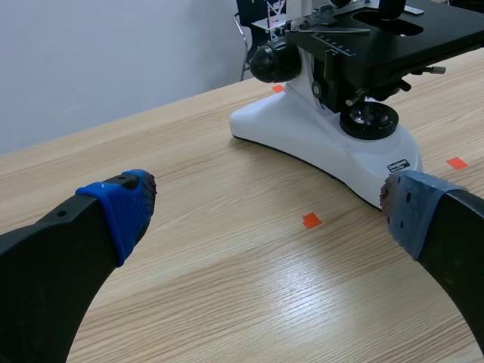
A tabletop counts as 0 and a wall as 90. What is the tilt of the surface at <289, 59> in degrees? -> 75°
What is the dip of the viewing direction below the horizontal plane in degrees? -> 44°
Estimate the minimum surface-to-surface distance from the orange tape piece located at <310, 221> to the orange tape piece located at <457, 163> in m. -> 0.196 meters
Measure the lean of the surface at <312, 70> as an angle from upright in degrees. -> 3°
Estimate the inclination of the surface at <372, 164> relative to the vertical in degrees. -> 68°
